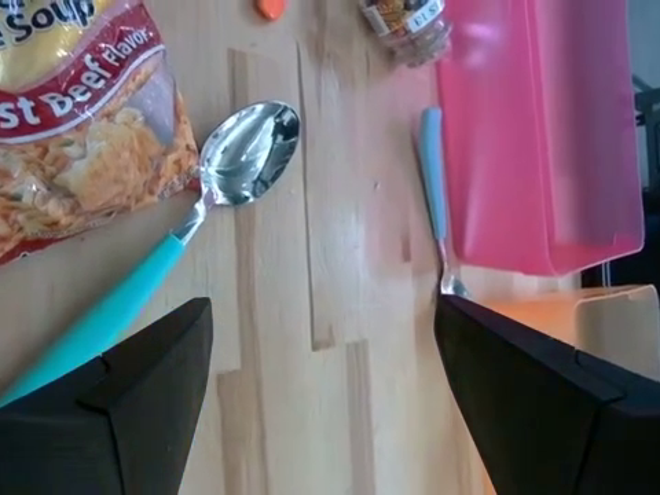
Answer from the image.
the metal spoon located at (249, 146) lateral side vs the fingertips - Left.
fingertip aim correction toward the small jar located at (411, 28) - Right: 5.8 cm, then up: 8.2 cm.
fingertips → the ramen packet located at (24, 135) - 10.3 cm.
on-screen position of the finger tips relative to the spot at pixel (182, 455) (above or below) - Above.
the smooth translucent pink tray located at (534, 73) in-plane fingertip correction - Right: 13.2 cm, then up: 5.8 cm.
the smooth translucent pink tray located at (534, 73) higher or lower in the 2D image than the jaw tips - Higher.
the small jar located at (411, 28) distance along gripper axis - 18.8 cm.
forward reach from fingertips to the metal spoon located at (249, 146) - 11.0 cm.
